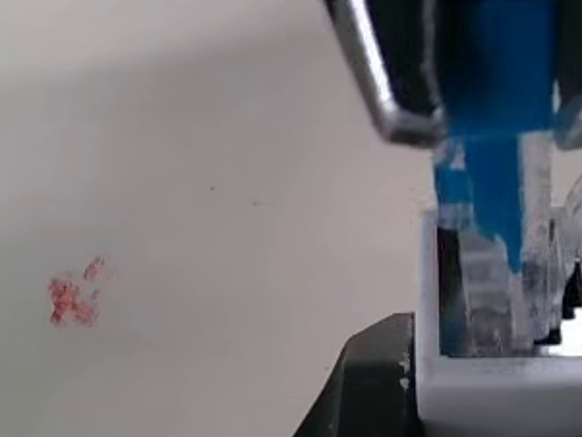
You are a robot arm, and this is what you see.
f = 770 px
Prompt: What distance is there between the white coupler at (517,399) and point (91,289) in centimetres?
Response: Roughly 7.8 centimeters.

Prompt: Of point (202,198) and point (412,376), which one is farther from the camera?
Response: Point (202,198).

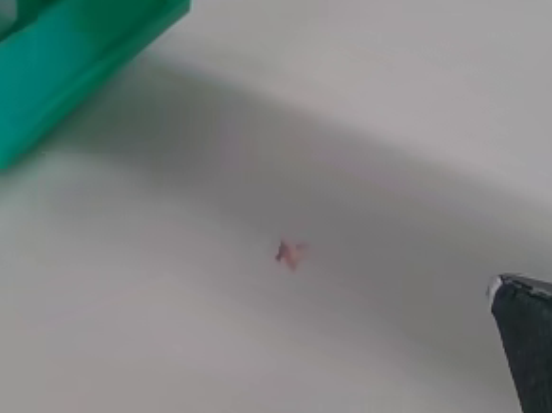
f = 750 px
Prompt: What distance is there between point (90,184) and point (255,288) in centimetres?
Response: Roughly 6.5 centimeters.

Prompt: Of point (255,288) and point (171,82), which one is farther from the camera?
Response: Point (171,82).

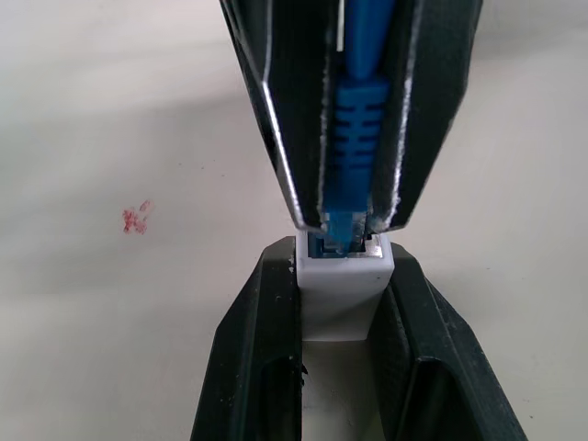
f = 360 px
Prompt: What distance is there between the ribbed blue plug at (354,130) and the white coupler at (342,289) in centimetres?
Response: Roughly 3.2 centimeters.

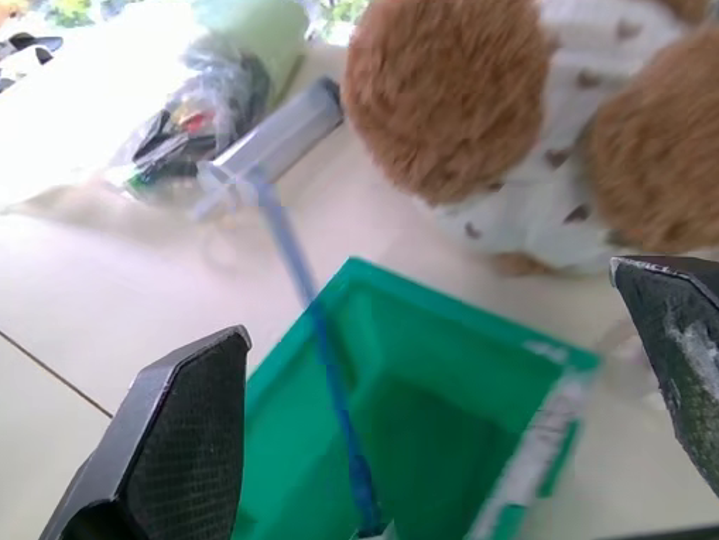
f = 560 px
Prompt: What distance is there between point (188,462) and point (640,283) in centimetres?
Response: Roughly 7.6 centimeters.

